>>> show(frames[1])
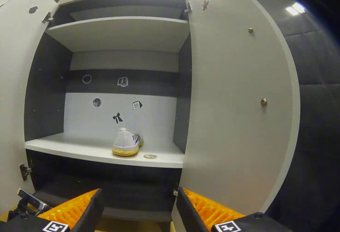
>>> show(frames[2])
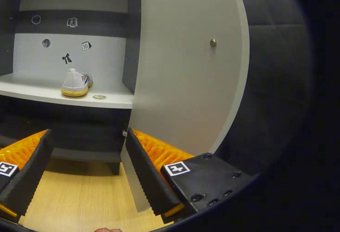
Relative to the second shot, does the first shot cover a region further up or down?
up
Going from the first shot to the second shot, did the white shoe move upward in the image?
yes
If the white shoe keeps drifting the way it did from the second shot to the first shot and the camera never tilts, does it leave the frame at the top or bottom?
bottom
